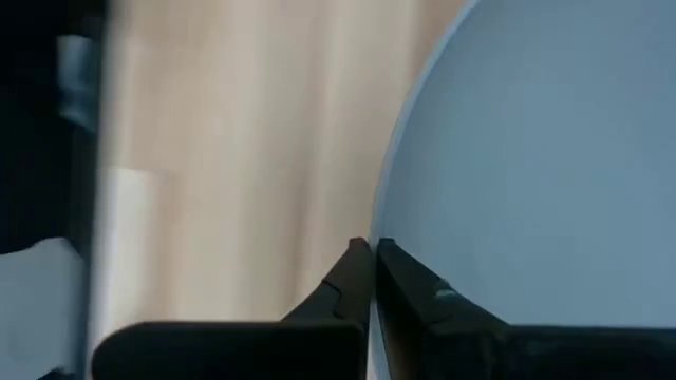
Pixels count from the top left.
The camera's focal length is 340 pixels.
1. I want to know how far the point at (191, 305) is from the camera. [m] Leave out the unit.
0.210
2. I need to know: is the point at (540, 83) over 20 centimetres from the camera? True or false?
false
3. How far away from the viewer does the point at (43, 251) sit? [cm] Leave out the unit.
22.6
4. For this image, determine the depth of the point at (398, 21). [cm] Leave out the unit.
18.9
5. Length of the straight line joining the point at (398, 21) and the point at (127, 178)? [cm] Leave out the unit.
19.2
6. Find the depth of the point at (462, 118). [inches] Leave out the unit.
4.8
